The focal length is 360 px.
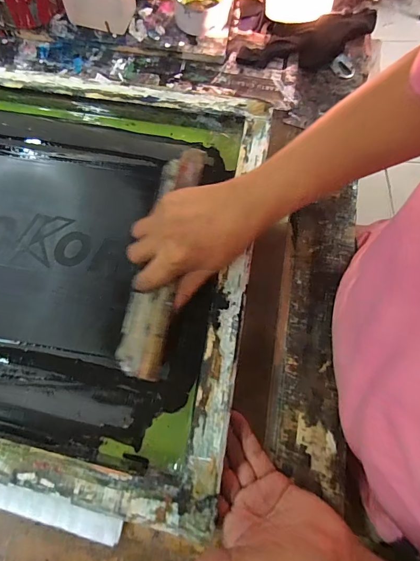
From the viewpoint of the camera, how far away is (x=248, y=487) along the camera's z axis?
0.39 meters

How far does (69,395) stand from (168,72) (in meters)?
0.45

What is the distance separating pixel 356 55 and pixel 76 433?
62.6 centimetres

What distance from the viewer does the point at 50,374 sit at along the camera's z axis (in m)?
0.41

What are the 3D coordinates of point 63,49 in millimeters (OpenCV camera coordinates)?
(-233, -367, 488)

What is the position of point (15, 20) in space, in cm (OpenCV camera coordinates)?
(-30.2, -40.3, 45.9)

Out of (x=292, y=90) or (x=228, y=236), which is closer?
(x=228, y=236)

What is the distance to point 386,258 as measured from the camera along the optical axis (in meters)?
0.29

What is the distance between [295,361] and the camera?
43.7 cm

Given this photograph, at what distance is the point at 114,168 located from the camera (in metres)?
0.45

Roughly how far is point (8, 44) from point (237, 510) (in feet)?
2.24

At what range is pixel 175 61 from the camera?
490 mm

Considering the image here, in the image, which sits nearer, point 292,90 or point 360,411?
point 360,411

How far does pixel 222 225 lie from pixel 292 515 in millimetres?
261

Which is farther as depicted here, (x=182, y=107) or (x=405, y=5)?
(x=405, y=5)

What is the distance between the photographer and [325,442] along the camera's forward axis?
0.43 metres

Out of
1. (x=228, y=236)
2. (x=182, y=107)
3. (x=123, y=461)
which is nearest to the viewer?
(x=228, y=236)

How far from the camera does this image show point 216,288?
0.39 meters

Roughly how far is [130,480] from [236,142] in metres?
0.39

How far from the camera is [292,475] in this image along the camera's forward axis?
1.371 feet

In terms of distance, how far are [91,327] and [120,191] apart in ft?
0.57

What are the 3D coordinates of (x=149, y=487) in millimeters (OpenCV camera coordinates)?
(-58, 173, 356)

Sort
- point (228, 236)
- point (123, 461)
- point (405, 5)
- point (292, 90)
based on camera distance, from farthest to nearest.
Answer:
point (405, 5) > point (292, 90) > point (123, 461) > point (228, 236)
